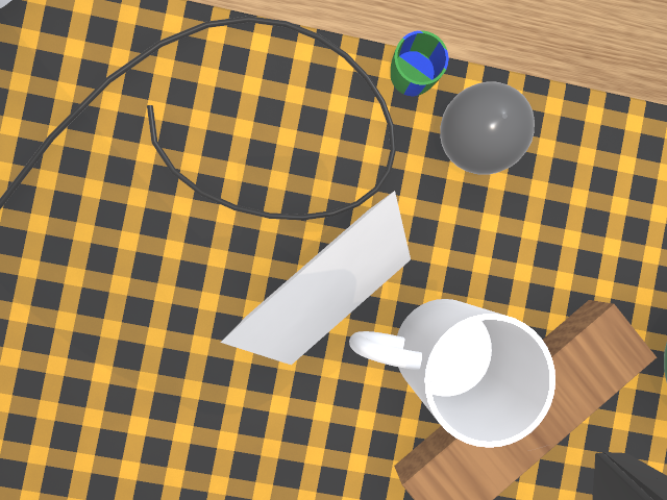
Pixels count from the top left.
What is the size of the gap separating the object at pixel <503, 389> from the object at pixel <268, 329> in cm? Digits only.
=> 1.9
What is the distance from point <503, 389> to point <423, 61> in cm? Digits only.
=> 22.1
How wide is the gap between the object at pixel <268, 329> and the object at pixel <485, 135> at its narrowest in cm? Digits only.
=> 5.8
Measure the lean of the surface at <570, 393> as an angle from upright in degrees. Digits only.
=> 90
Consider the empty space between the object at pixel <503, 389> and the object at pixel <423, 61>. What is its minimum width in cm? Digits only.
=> 13.9
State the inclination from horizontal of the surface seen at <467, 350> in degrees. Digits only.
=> 0
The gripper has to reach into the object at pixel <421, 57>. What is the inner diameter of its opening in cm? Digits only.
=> 3.1
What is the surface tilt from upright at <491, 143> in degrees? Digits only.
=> 55
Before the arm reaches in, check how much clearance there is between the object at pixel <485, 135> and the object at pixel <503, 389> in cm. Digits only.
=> 8.3
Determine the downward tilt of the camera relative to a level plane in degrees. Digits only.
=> 87
